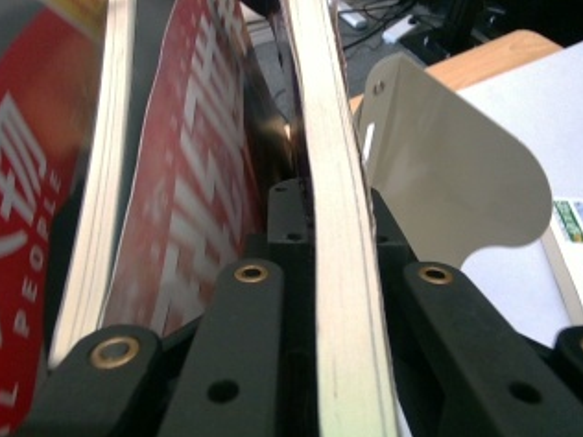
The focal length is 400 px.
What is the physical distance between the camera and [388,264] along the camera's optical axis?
0.273ft

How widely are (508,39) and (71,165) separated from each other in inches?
26.17

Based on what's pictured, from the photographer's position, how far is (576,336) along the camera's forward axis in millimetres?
62

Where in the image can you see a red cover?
(190, 192)

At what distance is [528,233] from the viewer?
0.226 m

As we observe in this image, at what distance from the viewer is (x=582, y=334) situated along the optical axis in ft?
0.205

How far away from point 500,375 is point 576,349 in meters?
0.017

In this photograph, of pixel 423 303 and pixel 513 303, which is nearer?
pixel 423 303

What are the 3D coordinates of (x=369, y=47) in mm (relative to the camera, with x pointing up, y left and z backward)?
(731, -334, -1697)

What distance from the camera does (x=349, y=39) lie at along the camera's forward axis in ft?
5.673

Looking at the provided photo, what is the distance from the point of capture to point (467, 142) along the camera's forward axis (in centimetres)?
23.8

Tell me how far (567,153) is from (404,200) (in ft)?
0.805

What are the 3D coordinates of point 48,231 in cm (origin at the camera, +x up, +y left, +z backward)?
(-0.4, 7.4, -12.2)

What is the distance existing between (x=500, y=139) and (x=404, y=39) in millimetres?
1706

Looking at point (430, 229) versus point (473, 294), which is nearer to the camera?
point (473, 294)

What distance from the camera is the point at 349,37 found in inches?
68.32

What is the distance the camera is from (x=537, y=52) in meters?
0.578

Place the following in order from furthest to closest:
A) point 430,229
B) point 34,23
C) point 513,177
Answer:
point 430,229 > point 513,177 > point 34,23
